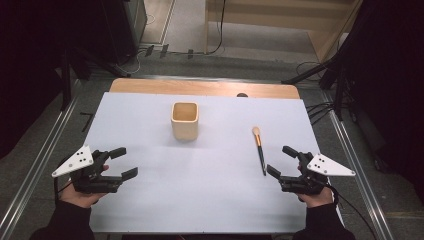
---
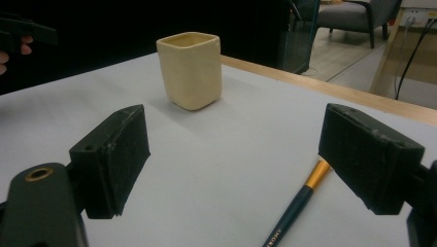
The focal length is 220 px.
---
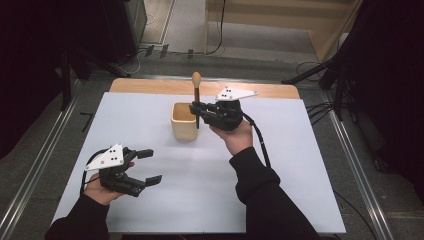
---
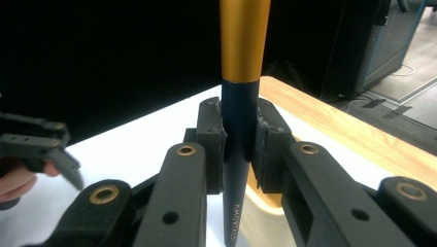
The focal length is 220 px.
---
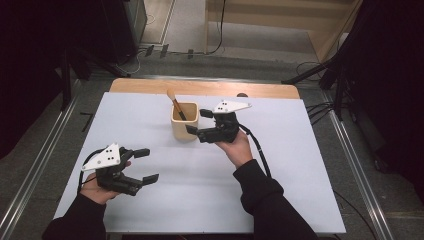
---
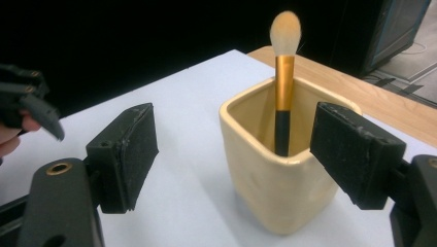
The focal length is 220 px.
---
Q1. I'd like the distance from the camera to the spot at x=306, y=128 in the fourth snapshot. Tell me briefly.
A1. Close to 396 millimetres.

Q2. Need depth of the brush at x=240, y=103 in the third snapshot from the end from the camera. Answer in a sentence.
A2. The brush at x=240, y=103 in the third snapshot from the end sits about 85 millimetres away.

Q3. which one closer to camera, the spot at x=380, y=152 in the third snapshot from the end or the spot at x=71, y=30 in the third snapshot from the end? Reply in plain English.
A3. Looks like the spot at x=380, y=152 in the third snapshot from the end.

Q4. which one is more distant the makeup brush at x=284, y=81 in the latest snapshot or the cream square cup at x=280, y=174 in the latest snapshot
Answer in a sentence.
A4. The farther one is the makeup brush.

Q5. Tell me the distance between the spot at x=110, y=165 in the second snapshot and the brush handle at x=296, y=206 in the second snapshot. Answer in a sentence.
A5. It comes to 189 millimetres.

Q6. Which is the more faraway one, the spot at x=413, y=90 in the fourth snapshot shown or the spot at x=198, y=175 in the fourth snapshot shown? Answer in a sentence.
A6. My answer is the spot at x=413, y=90 in the fourth snapshot shown.

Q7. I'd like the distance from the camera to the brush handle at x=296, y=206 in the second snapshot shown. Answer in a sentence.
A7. It's roughly 211 millimetres from the lens.

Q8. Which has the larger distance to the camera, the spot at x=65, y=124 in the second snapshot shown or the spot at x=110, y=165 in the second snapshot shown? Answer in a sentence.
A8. The farther one is the spot at x=65, y=124 in the second snapshot shown.

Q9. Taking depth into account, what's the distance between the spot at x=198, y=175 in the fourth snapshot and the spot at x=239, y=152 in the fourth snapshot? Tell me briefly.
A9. Straight line: 38 millimetres.

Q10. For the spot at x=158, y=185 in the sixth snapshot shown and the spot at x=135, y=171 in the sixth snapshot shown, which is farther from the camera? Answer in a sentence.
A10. The spot at x=158, y=185 in the sixth snapshot shown is deeper.

